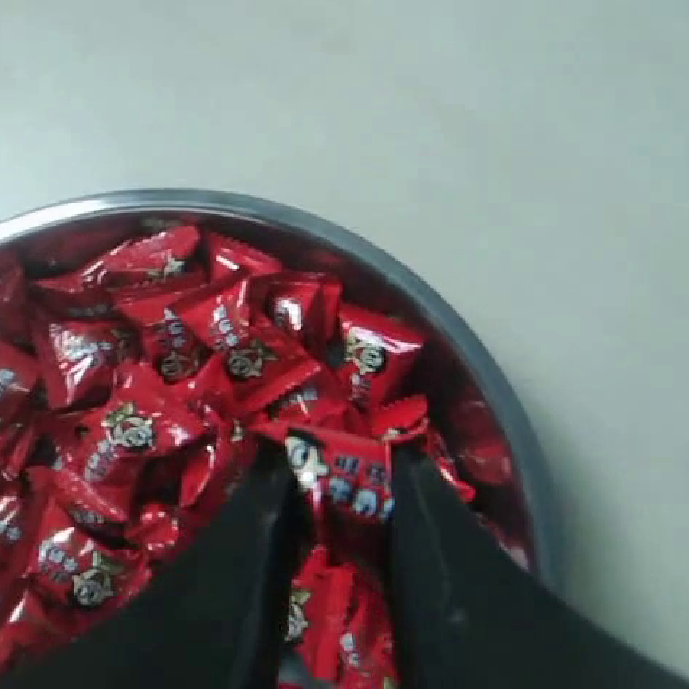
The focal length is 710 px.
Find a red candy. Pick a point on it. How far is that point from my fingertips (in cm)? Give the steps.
Where the fingertips would meet: pixel (343, 500), depth: about 12.0 cm
Red candy: pixel (382, 348), depth: about 22.4 cm
Forward = object depth - fingertip depth = 22.4 - 12.0 = 10.4 cm
Right of the fingertips: about 1.2 cm
Down from the fingertips: about -2.0 cm
Distance = sqrt(forward^2 + right^2 + down^2) = sqrt(10.4^2 + 1.2^2 + (-2.0)^2) = 10.7 cm
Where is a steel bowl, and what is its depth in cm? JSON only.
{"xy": [479, 413], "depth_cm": 21.3}
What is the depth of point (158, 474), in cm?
21.2
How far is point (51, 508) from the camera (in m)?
0.215
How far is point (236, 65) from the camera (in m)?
0.297
